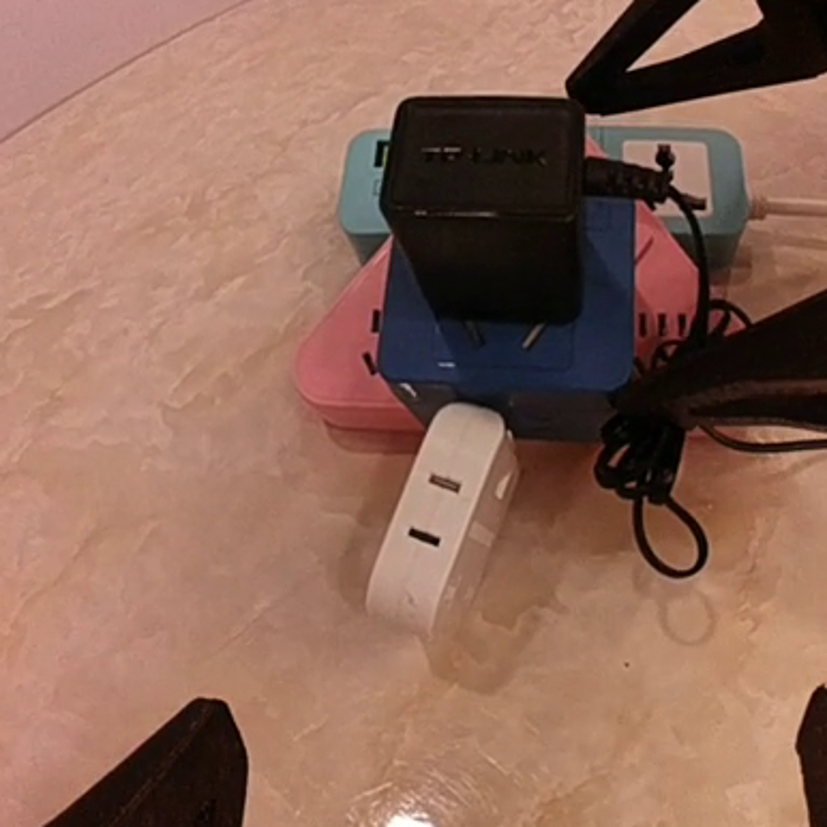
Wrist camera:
Query: From this camera angle, which side of the blue socket block at pixel x=532, y=365 should you search to find the pink block at pixel x=337, y=373: left or right?
Result: left
Query: If the blue socket block at pixel x=532, y=365 and the pink block at pixel x=337, y=373 were swept leftward together in the camera's view, which of the pink block at pixel x=337, y=373 or the blue socket block at pixel x=532, y=365 would be at the back, liable to be bumped from behind?
Result: the blue socket block
Query: At a constant speed, which of the pink block at pixel x=337, y=373 or the black plug would the camera reach sooner if heading straight for it?
Result: the black plug
Query: Applying a synthetic depth-of-field filter focused right near the lens, which would lose less detail, the pink block at pixel x=337, y=373 or the black plug?
Result: the black plug
